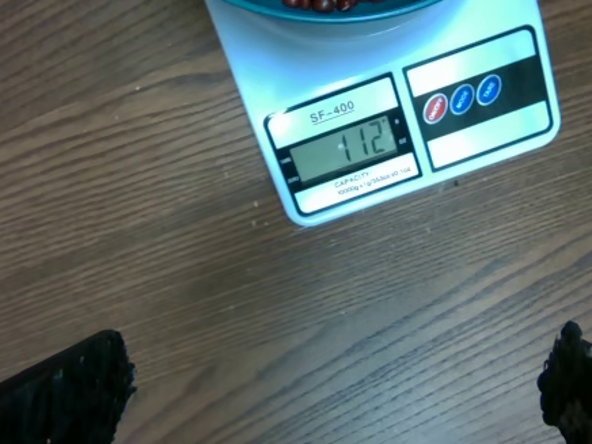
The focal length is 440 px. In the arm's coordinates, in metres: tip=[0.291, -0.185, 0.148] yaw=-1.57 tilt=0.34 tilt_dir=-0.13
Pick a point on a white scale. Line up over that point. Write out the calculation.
White scale: pixel (397, 102)
Spot straight below the gripper: (332, 227)
Offset right in the picture ~ 0.031 m
Offset up in the picture ~ 0.067 m
Picture right, in the arm's axes = (cos(yaw), sin(yaw)) = (cos(-1.57), sin(-1.57)) = (0.001, -1.000)
Picture up, in the arm's axes = (-sin(yaw), cos(yaw)) = (1.000, 0.001)
Move = offset right * picture right + offset up * picture up = 0.031 * (0.001, -1.000) + 0.067 * (1.000, 0.001) = (0.067, -0.031) m
Target = tip + move = (0.291, -0.185) + (0.067, -0.031) = (0.358, -0.216) m
Length of the move = sqrt(0.067**2 + (-0.031)**2) = 0.074 m
Lined up before the move (within 0.02 m)? 0.074 >= 0.02, so no
